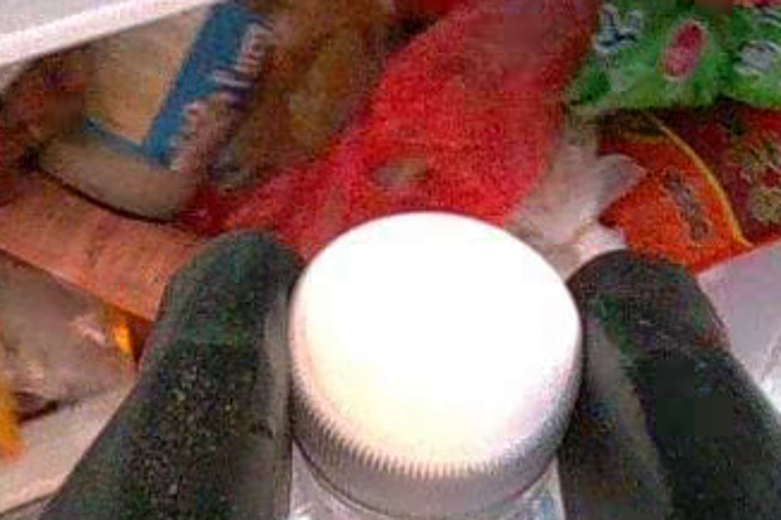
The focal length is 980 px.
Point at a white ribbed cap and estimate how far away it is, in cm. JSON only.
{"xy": [432, 327], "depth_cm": 8.5}
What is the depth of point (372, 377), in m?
0.082
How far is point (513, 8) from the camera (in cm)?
32.2
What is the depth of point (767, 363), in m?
0.542
